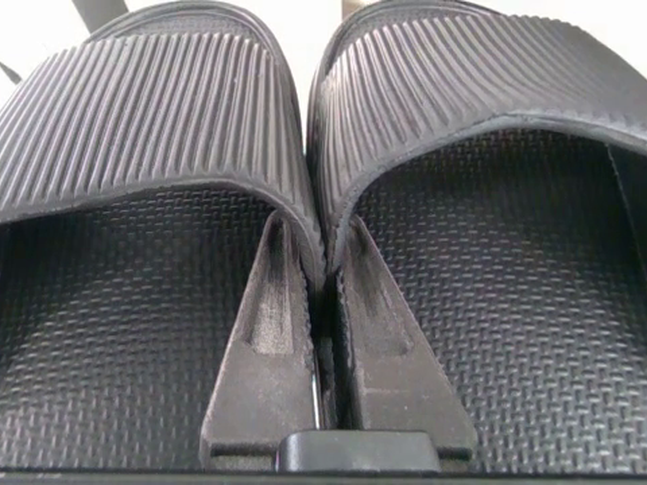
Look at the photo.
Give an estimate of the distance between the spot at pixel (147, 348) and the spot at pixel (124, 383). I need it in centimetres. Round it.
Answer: Looks like 1 cm.
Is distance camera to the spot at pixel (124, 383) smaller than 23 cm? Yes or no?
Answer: yes
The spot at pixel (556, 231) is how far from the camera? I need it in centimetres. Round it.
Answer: Its depth is about 14 cm.
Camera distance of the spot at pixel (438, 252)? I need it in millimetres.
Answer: The spot at pixel (438, 252) sits about 130 mm away.
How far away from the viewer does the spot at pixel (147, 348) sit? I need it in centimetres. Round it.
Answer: Looks like 11 cm.
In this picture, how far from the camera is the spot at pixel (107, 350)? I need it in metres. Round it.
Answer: It's roughly 0.12 m from the lens.
